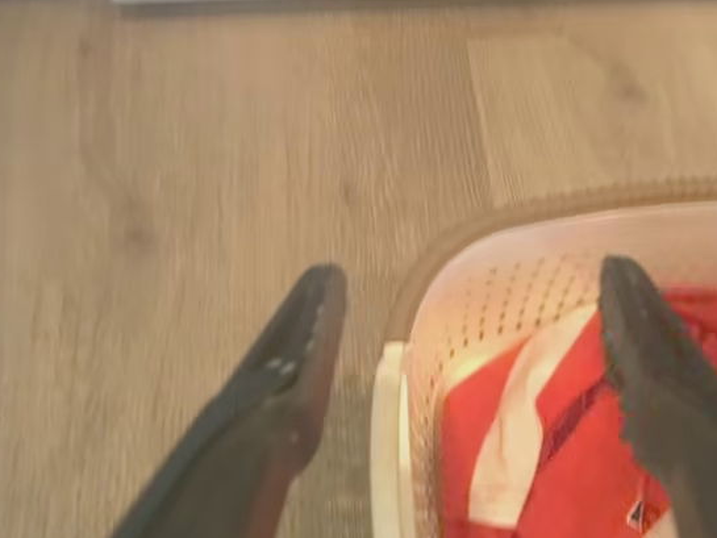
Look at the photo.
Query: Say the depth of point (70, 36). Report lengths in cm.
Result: 51.8 cm from the camera.
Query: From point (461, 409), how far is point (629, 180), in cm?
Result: About 21.7 cm, straight-line.
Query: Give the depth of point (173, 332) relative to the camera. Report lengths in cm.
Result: About 43.4 cm from the camera.
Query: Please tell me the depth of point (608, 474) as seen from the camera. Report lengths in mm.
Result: 310 mm or so.
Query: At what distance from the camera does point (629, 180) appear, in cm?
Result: The camera is 44.9 cm from point (629, 180).
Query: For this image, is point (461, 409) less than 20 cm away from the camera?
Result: No
